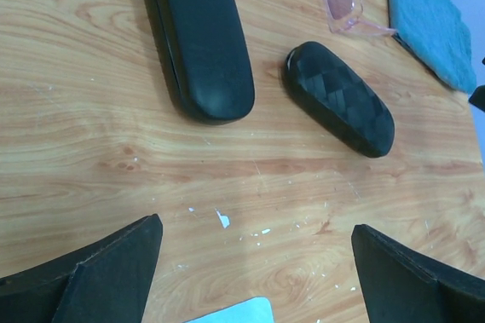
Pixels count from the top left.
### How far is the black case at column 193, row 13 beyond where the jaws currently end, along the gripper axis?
Roughly 15.7 centimetres.

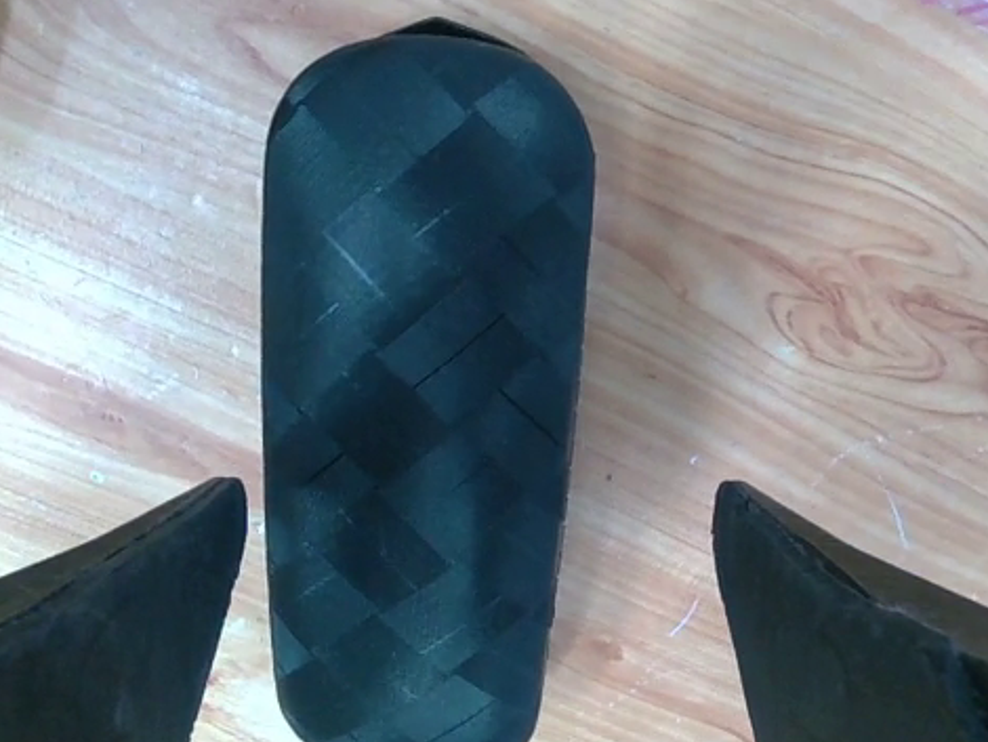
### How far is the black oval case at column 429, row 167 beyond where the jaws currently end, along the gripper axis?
Roughly 3.4 centimetres.

